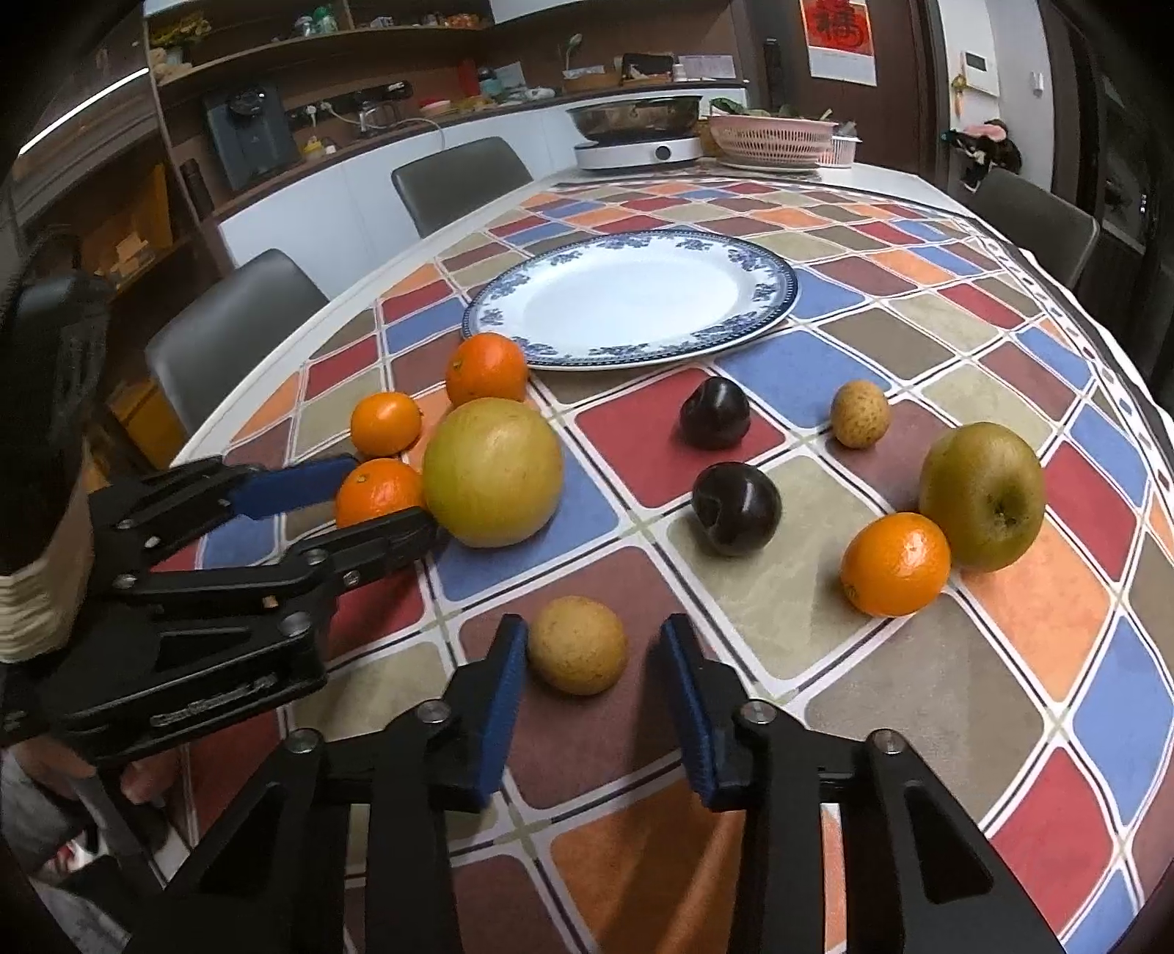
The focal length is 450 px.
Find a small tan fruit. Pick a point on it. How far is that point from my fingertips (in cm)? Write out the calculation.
Where the fingertips would meet: at (597, 630), depth: about 12.9 cm
Small tan fruit: at (577, 644), depth: about 10.8 cm
Ahead = object depth - fingertip depth = 10.8 - 12.9 = -2.1 cm
Right of the fingertips: about -0.5 cm
Down from the fingertips: about -0.2 cm
Total distance = sqrt(ahead^2 + right^2 + down^2) = sqrt((-2.1)^2 + (-0.5)^2 + (-0.2)^2) = 2.2 cm
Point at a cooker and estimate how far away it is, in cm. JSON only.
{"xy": [638, 150], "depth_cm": 59.7}
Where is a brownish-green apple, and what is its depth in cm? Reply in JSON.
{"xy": [982, 495], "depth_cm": 9.5}
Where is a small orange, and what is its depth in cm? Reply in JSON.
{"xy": [894, 563], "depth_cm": 10.2}
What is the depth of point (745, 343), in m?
0.219
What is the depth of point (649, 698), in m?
0.117
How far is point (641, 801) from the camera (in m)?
0.099
